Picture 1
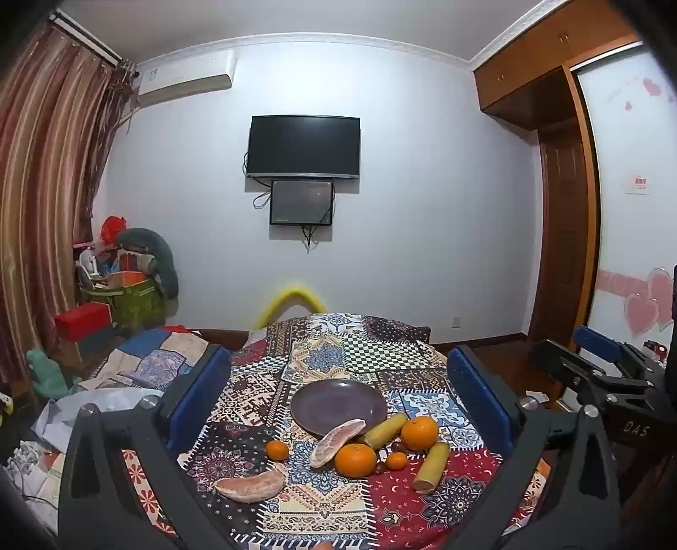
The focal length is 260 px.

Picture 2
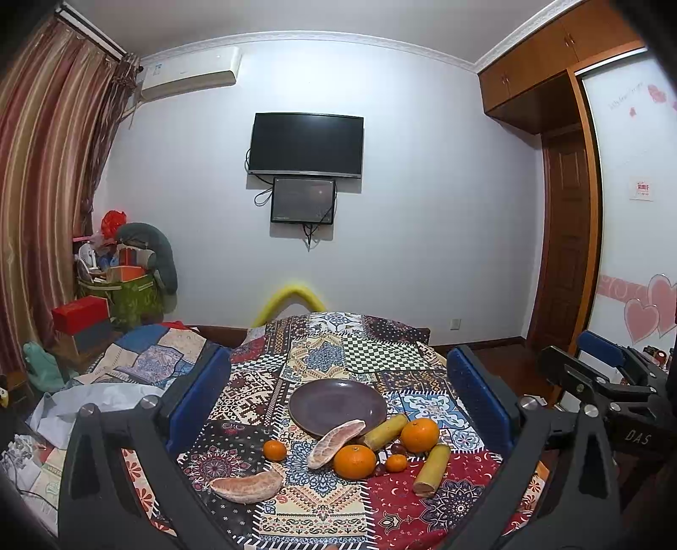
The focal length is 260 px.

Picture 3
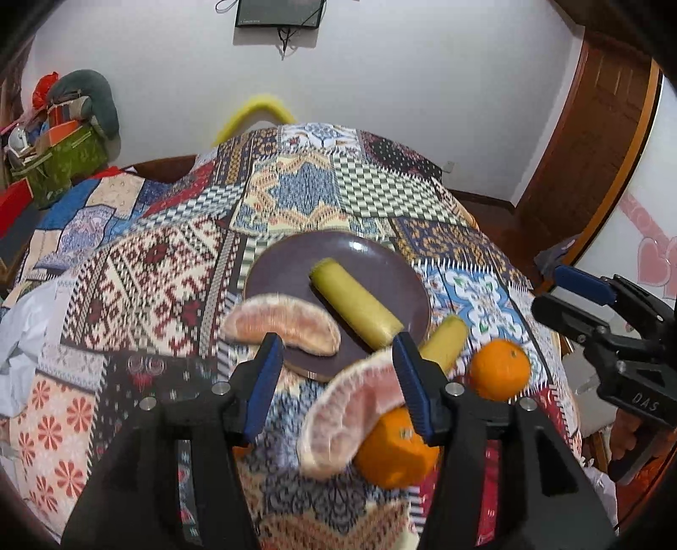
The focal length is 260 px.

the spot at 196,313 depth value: 22 centimetres
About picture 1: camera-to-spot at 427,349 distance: 85 centimetres
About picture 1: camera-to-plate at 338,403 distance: 50 centimetres
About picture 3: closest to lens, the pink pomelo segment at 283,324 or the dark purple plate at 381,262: the pink pomelo segment
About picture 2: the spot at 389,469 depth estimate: 30 centimetres
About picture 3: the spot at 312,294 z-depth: 27 centimetres
